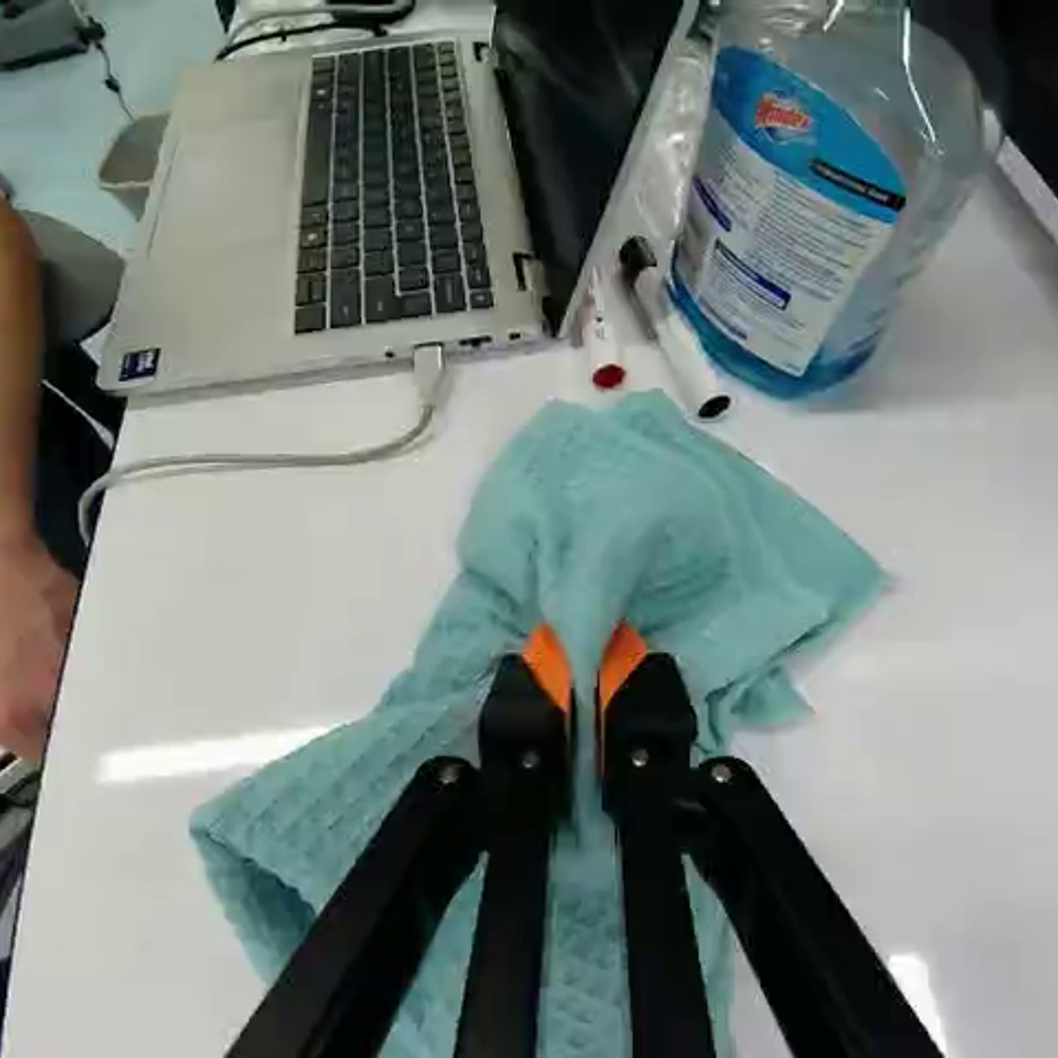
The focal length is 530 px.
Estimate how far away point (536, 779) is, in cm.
12.1
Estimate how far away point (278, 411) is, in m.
0.261
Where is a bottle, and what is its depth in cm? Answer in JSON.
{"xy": [849, 142], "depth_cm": 16.7}
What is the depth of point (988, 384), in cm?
26.8
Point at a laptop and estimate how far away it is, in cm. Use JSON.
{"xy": [373, 199], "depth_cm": 30.7}
